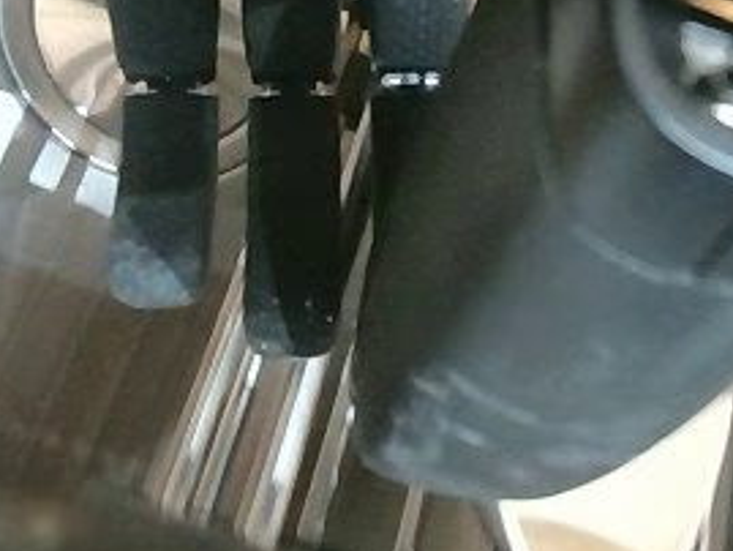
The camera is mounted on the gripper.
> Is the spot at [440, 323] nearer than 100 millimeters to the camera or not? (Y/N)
Y
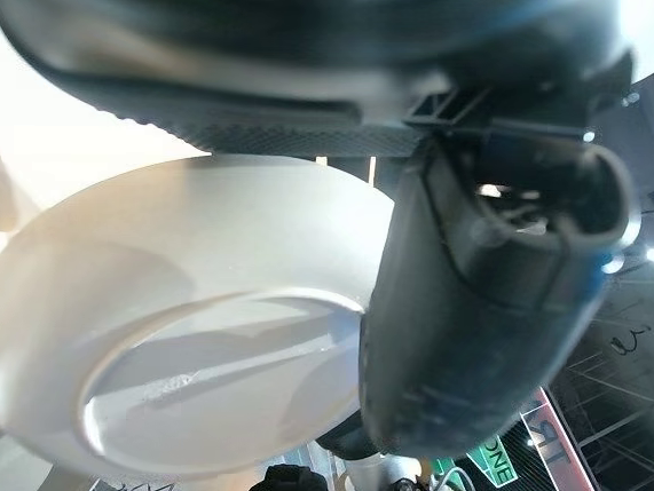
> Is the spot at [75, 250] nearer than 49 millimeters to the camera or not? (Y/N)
N
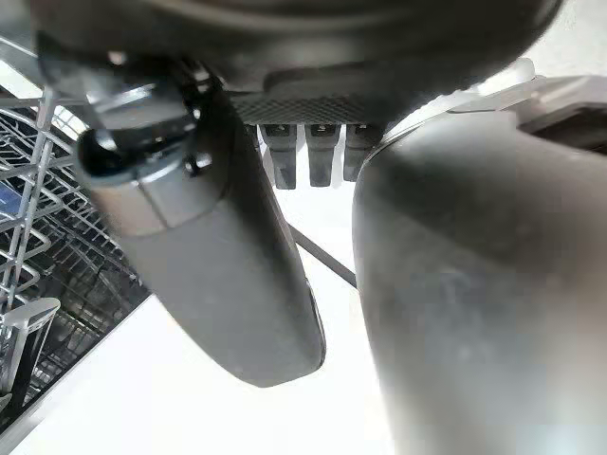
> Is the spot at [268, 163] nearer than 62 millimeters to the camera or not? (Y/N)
N
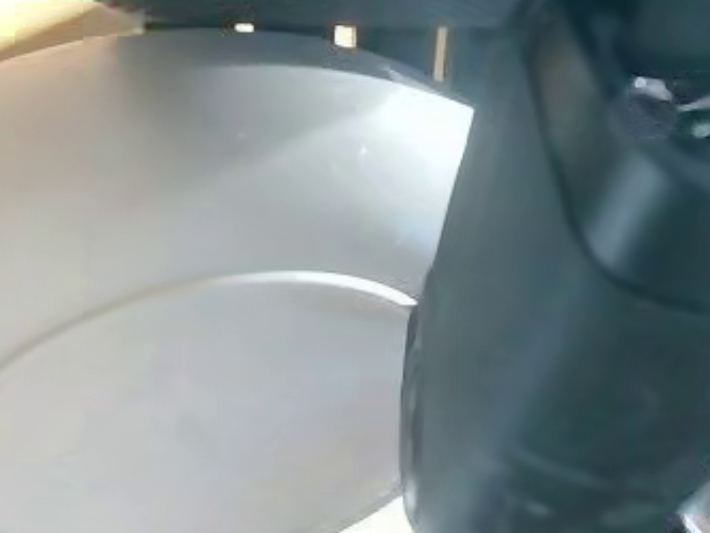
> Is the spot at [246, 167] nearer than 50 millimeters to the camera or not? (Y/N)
N
